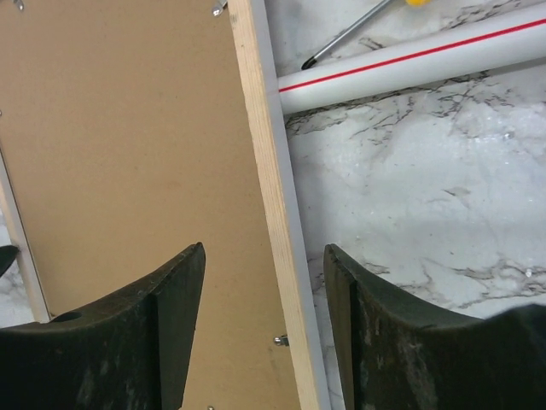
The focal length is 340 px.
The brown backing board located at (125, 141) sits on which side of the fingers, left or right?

left

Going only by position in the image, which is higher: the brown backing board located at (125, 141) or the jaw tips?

the brown backing board located at (125, 141)

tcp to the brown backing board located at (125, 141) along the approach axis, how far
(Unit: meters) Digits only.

0.135

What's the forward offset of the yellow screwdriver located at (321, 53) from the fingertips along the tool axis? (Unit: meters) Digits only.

0.144

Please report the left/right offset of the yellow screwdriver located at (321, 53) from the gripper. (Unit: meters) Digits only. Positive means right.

+0.038

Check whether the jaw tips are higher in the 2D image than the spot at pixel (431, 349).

yes

